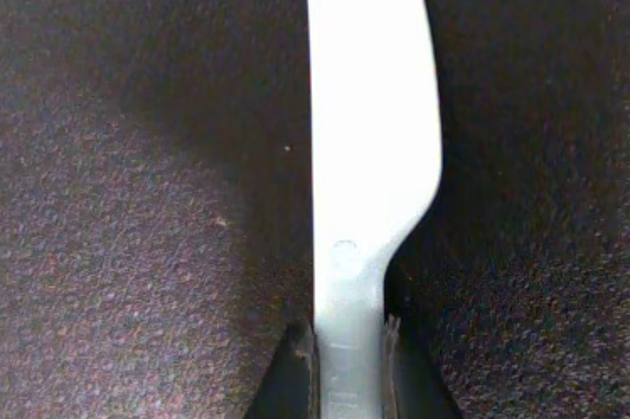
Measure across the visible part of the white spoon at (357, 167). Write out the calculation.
True span ≈ 2.2 cm
Opposite edges: (311, 168), (439, 166)
Span in pixels = √((439 - 311)² + (168 - 166)²) = 128 px
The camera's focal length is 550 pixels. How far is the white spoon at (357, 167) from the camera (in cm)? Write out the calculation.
Depth = focal length · true span / span in pixels = 550 · 2.2 / 128 = 9.5 cm
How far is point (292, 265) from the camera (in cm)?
10.1
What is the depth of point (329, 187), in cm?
9.4
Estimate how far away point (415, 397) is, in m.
0.069
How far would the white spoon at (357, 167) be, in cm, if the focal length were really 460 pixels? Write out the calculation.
Depth = focal length · true span / span in pixels = 460 · 2.2 / 128 = 7.9 cm
